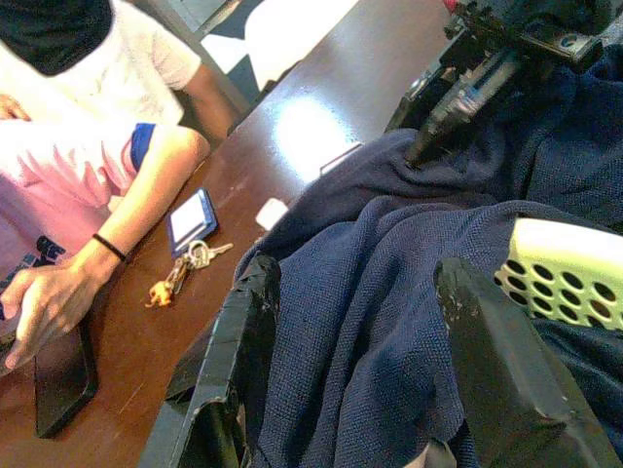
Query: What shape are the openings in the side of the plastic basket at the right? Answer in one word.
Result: Round
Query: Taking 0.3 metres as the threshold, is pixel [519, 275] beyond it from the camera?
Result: No.
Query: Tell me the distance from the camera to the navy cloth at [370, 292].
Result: Roughly 0.170 metres.
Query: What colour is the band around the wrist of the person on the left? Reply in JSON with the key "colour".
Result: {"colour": "black"}
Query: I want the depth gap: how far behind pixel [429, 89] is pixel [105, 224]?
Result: Roughly 0.267 metres.
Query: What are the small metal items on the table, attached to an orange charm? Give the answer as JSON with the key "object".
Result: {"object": "keys"}
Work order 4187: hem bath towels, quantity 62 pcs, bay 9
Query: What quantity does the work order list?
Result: The work order lists a quantity of 62 pcs.
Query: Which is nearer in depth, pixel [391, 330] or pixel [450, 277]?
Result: Pixel [450, 277].
